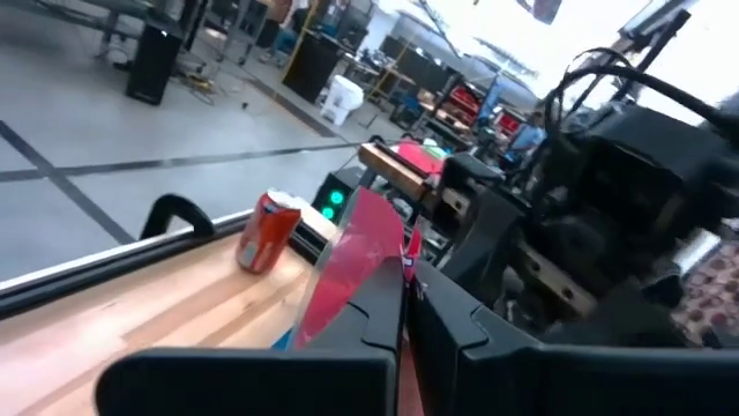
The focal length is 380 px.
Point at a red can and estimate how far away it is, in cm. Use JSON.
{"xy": [268, 232], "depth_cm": 54.1}
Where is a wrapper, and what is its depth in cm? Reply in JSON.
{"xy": [352, 260], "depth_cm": 11.1}
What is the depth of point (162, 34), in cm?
270.0
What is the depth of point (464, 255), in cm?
18.6
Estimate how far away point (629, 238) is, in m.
0.181
